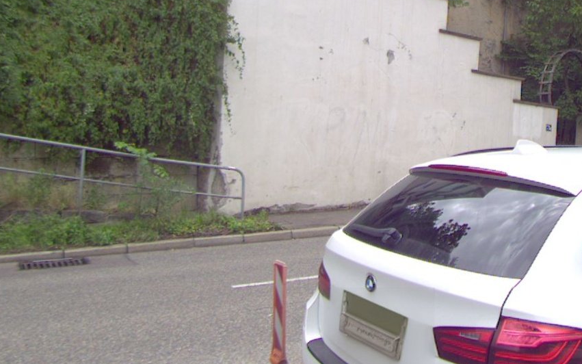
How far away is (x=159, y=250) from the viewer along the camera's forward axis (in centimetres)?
980

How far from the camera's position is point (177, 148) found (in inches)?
487

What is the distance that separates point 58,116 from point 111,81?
99cm

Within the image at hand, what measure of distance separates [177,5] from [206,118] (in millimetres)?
2026

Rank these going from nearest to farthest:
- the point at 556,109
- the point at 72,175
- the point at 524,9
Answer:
the point at 72,175 → the point at 556,109 → the point at 524,9

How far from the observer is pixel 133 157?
12.1 metres

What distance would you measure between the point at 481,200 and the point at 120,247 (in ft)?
27.7

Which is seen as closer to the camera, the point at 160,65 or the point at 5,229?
the point at 5,229

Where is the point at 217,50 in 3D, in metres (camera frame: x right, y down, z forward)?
(-1.26, -2.24, 12.09)

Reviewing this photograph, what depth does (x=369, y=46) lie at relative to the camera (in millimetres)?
13585

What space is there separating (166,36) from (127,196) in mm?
2766

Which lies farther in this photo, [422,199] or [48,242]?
[48,242]

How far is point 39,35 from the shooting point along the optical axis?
1171cm

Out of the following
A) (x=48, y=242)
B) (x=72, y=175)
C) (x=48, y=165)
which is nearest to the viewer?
(x=48, y=242)

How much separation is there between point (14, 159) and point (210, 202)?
3123 mm

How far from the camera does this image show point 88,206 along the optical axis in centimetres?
1038

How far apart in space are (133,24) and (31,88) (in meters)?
2.15

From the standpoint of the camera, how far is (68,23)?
1203 cm

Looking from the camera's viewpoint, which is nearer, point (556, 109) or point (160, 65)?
point (160, 65)

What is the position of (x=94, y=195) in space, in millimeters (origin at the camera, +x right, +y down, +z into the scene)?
(-2886, 170, 10747)

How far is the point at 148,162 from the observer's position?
12195 mm

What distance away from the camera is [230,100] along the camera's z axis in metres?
12.2

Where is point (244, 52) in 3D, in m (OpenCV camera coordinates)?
(-0.80, -2.25, 12.30)
